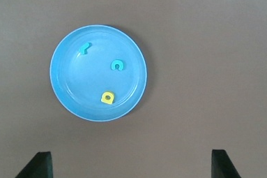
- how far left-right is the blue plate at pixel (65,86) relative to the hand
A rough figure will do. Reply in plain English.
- About 169 millimeters to the left, I think.
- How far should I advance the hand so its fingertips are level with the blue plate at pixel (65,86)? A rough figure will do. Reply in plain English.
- I'd say 397 millimeters.
